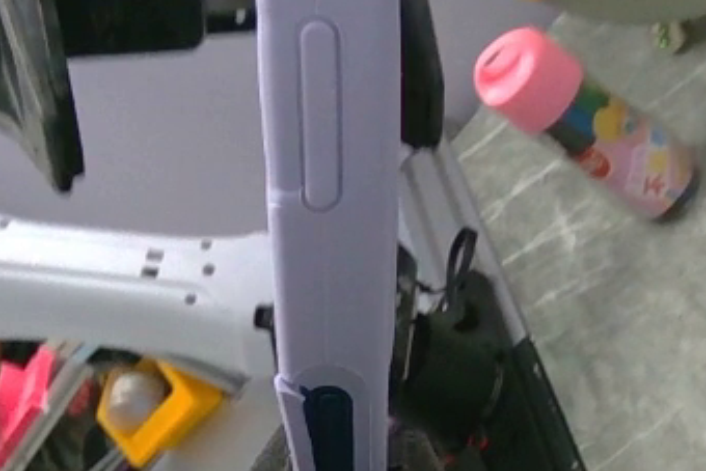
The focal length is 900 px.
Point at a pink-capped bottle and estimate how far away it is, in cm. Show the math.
Position in the image: (530, 79)
Opposite edges: (565, 151), (610, 94)
Size in the image = √((610 − 565)² + (151 − 94)²) = 73 px
True size ≈ 3.5 cm
Distance from the camera = focal length × true size / size in the image = 900 × 3.5 / 73 = 43.2 cm
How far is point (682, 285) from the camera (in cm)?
45.6
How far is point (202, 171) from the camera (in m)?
0.748
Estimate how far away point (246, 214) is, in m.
0.782
